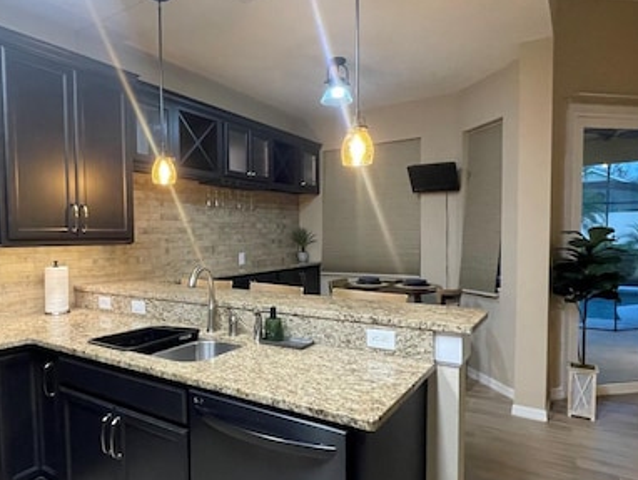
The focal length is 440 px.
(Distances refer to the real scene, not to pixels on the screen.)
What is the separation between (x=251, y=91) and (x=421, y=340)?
3553 mm

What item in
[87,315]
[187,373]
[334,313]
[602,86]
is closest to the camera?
[187,373]

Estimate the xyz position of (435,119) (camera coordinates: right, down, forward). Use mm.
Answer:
(1226, -1285, 4971)

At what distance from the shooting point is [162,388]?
166cm

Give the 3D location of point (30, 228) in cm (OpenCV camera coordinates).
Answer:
(-168, -6, 245)

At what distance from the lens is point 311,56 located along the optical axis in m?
3.64

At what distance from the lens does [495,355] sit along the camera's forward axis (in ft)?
13.6

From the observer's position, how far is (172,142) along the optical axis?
11.2ft

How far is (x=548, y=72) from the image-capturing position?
347cm

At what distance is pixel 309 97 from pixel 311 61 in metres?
1.03

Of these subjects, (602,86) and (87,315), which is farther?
(602,86)

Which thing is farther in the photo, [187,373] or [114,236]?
[114,236]

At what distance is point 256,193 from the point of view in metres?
5.01

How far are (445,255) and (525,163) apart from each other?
60.6 inches

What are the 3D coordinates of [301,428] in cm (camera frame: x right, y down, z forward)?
(-6, 58, 134)

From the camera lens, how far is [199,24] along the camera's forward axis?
9.96 feet

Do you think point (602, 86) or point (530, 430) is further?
point (602, 86)

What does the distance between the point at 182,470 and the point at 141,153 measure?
2286 mm

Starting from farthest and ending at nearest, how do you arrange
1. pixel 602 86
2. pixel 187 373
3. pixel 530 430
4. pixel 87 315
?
pixel 602 86 → pixel 530 430 → pixel 87 315 → pixel 187 373

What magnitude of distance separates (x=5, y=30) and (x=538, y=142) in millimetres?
3568

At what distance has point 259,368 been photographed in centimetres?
169

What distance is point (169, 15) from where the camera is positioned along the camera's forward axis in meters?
2.90

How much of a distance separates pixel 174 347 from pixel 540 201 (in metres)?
2.87
